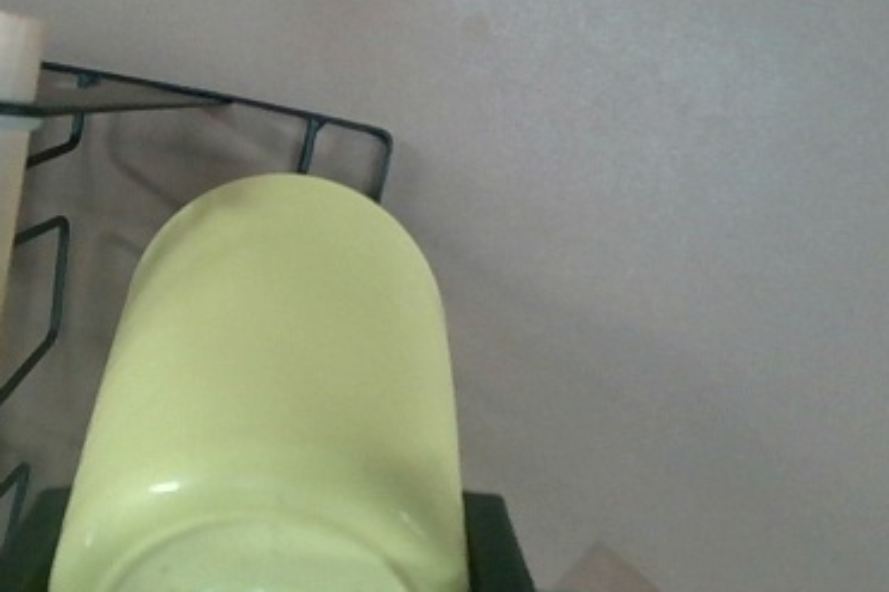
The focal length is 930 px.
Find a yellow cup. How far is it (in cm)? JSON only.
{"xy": [262, 569], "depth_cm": 11.9}
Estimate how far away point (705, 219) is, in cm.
30.7
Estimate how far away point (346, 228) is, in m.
0.177
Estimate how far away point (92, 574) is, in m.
0.121
